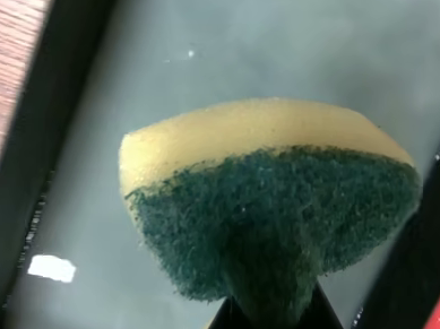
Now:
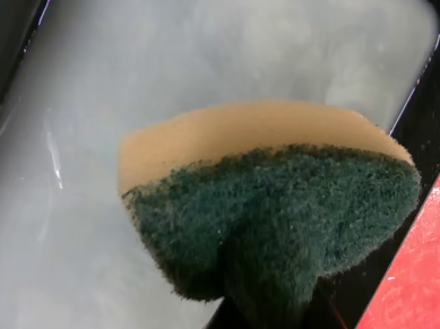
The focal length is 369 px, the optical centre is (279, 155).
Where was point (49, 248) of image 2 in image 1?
[115, 247]
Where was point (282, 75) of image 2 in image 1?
[324, 74]
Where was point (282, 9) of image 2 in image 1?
[319, 8]
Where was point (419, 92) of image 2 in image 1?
out of view
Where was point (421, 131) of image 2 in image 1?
out of view
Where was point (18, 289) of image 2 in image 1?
[92, 284]
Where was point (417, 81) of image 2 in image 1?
out of view
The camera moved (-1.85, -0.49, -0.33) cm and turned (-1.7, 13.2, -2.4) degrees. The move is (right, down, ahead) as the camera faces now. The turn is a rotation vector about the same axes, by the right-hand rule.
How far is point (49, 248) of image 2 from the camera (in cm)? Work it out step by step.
In image 1: (115, 247)
Lens distortion: small
With the camera's turn undone = (115, 247) rotated by (1.7, -13.2, 2.4) degrees = (-3, 238)
Parallax in x = -3 - 49 = -52 px
Pixels from centre = -3 - 279 = -282 px
Depth = (focal length * move right - pixels from centre * move ahead) / parallax = (369 * (-1.85) - (-282) * (-0.33)) / (-52) = (-682.65 - 93.06) / (-52) = -775.71 / (-52) = 14.9 cm
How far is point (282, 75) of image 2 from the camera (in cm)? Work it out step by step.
In image 1: (324, 74)
Lens distortion: small
With the camera's turn undone = (324, 74) rotated by (1.7, -13.2, 2.4) degrees = (242, 63)
Parallax in x = 242 - 282 = -40 px
Pixels from centre = 242 - 279 = -37 px
Depth = (focal length * move right - pixels from centre * move ahead) / parallax = (369 * (-1.85) - (-37) * (-0.33)) / (-40) = (-682.65 - 12.21) / (-40) = -694.86 / (-40) = 17.4 cm
